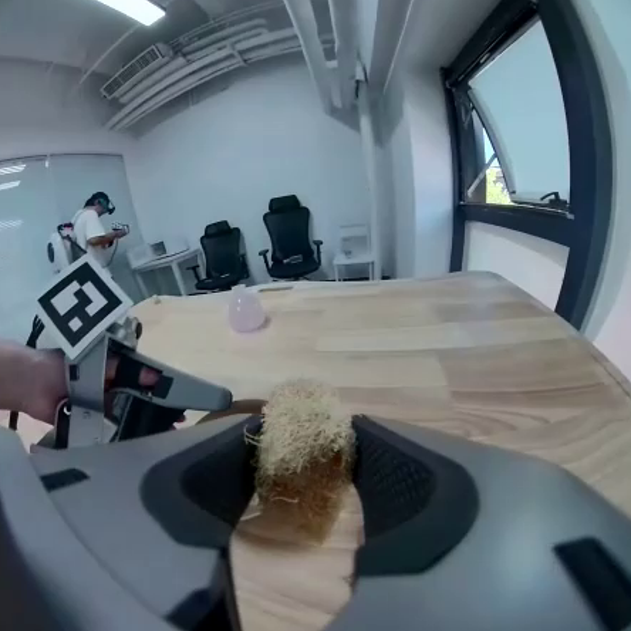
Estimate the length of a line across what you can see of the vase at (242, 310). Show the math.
Physical size ≈ 7.8 cm
Edges: (227, 317), (260, 303)
Size in the image = √((260 − 227)² + (317 − 303)²) = 36 px
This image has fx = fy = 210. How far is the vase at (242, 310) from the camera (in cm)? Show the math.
Distance from the camera = focal length × physical size ÷ size in the image = 210 × 7.8 ÷ 36 = 45.5 cm
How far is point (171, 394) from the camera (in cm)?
15.6
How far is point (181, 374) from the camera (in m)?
0.165
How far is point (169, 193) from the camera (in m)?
2.357
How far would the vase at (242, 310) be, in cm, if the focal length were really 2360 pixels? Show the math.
Distance from the camera = focal length × physical size ÷ size in the image = 2360 × 7.8 ÷ 36 = 511.3 cm
